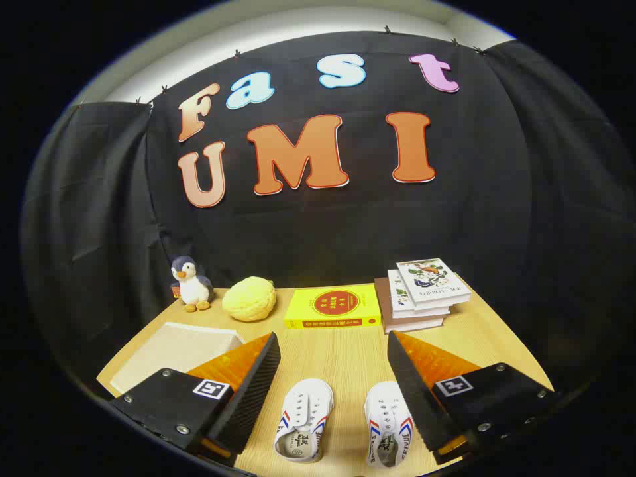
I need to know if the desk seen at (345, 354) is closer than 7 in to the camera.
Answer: No.
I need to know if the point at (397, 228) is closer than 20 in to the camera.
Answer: No.
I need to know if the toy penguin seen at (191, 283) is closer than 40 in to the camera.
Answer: Yes.
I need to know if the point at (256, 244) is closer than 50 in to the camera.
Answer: Yes.
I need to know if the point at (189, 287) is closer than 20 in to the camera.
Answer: No.
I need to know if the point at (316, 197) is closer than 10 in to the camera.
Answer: No.
